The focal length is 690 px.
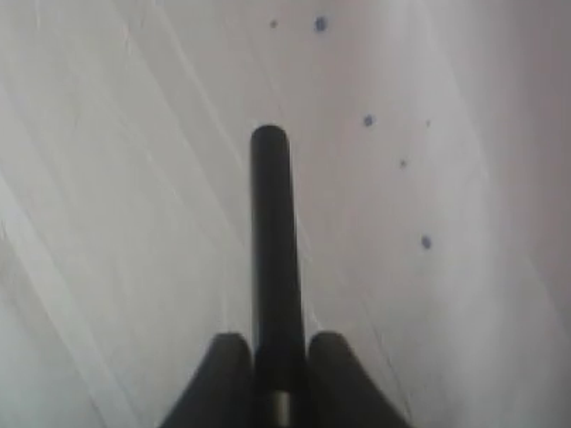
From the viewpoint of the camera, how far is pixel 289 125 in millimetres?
578

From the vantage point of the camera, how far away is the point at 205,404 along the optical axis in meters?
0.093

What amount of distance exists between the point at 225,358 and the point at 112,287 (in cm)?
70.9

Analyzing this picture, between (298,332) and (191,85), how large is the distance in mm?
520

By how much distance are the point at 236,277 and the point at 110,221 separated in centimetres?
16.2

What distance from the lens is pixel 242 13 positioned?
1.821 ft

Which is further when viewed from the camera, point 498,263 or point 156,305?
point 156,305

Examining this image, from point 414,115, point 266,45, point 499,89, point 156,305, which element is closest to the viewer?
point 499,89

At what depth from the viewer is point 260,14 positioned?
546mm

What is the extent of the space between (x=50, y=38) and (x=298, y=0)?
0.927 feet

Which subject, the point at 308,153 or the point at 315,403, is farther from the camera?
the point at 308,153

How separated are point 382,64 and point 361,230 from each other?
0.477ft

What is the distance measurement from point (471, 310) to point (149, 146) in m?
0.331

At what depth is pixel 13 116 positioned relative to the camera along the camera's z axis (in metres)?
0.751

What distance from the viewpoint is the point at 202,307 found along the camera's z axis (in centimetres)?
72.3

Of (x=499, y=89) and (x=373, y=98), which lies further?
(x=373, y=98)

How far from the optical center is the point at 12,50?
709 millimetres

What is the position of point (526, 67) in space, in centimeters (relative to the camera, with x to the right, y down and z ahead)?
(15.7, -9.6, 45.9)

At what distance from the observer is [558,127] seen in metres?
0.464

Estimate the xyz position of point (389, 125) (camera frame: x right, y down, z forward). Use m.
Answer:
(0.079, -0.068, 0.531)

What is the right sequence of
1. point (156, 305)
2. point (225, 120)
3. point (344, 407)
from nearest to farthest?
point (344, 407) < point (225, 120) < point (156, 305)

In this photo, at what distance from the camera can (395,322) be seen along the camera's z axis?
606 millimetres

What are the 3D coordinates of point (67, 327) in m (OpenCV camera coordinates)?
(-0.272, 0.141, 0.864)
